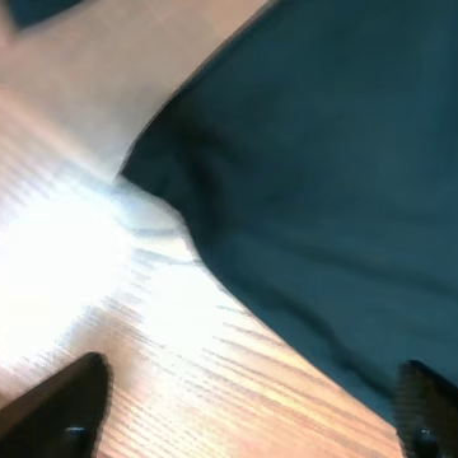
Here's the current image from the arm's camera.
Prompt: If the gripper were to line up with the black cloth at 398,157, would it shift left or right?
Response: right

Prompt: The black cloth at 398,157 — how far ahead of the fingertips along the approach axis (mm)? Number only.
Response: 147

